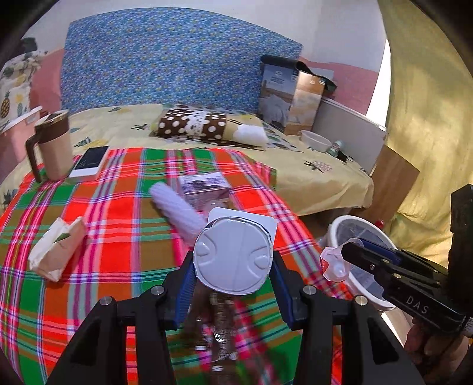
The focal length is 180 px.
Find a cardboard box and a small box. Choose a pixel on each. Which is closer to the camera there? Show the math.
Cardboard box: at (291, 92), depth ~ 99.1 cm
Small box: at (199, 189), depth ~ 25.3 cm
Compare the depths: 25.3 < 99.1
Closer to the camera: small box
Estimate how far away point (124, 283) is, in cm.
15.9
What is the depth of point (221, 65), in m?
1.049
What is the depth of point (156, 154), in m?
0.355
